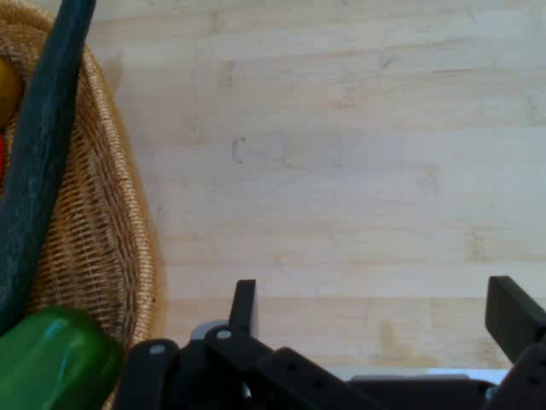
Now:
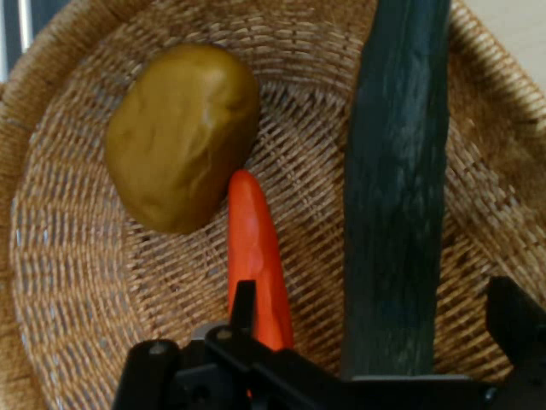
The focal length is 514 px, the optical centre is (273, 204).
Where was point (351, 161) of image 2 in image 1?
[19, 118]
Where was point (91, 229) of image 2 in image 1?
out of view
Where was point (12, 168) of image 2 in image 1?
out of view
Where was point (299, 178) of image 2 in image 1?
hidden
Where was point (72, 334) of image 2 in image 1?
out of view
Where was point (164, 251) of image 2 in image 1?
out of view
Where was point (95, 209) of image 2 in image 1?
out of view
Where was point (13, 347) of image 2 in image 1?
out of view
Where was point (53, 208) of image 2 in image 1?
out of view
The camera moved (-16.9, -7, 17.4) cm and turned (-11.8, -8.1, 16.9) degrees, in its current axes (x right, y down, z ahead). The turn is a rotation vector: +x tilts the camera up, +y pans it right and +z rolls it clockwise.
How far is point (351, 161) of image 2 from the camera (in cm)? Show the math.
Same point in image 1: (19, 118)
Lens distortion: small
Corrected for the turn = (19, 118) rotated by (11.8, 8.1, -16.9) degrees = (66, 82)
Shift in x = 66 - 351 = -285 px
Pixels from centre = 66 - 273 = -207 px
Depth = (focal length · move right - pixels from centre · move ahead) / shift = (514 · (-16.9) - (-207) · 17.4) / (-285) = (-8686.6 - (-3601.8)) / (-285) = -5084.8 / (-285) = 17.8 cm
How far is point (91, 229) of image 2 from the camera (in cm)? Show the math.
Same point in image 1: out of view, so can't triangulate
Estimated depth ≈ 28.9 cm
